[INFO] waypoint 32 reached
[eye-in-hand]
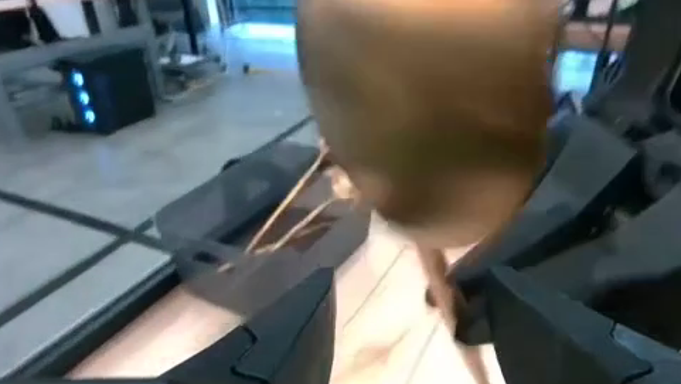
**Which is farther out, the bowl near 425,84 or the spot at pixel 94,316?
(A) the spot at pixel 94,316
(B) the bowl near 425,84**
A

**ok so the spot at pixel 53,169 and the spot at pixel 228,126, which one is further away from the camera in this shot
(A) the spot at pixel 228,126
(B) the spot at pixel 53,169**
A

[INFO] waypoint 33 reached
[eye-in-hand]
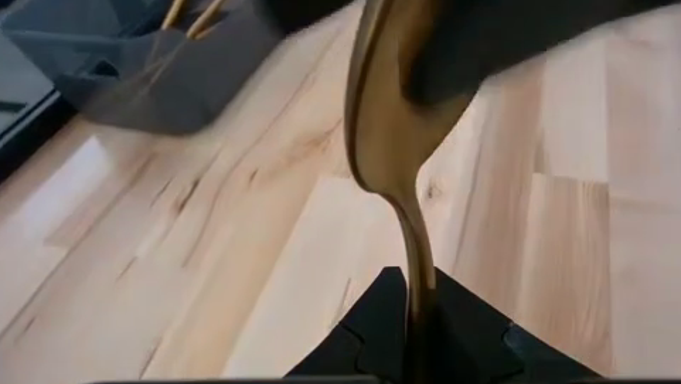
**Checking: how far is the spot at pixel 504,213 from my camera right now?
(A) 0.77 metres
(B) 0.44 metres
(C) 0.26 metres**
C

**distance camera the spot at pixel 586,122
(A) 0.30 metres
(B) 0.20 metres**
A

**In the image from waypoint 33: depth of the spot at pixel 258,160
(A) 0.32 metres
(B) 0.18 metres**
A

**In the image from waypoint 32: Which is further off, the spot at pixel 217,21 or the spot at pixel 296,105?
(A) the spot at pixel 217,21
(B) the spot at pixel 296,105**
A

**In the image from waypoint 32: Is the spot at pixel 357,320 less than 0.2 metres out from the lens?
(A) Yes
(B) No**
B

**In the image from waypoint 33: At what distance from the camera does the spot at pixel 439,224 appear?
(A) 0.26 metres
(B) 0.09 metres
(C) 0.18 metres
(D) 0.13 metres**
A

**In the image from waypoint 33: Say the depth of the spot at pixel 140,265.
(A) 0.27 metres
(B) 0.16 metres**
A

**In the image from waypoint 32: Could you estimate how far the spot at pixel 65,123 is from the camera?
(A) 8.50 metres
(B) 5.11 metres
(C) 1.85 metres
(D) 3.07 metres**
D

